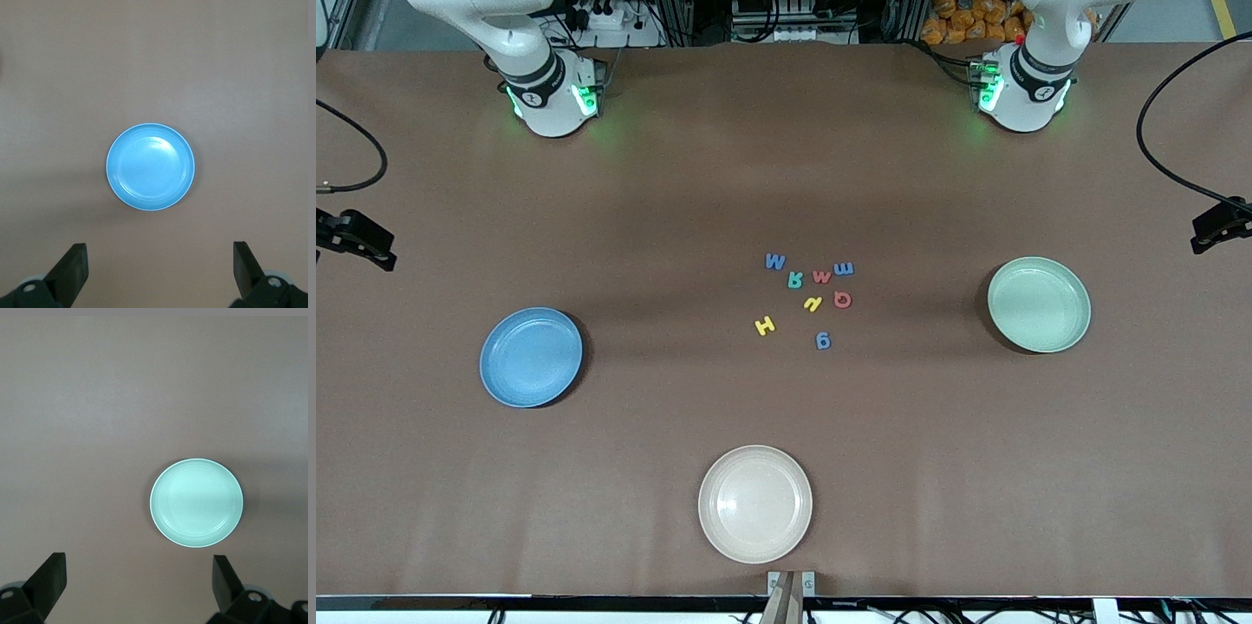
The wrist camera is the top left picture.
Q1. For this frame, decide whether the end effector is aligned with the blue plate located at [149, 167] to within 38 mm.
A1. No.

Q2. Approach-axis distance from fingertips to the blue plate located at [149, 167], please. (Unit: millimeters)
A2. Ignoring sideways offset, the blue plate located at [149, 167] is ahead of the fingertips along the gripper's pointing direction by 410 mm.

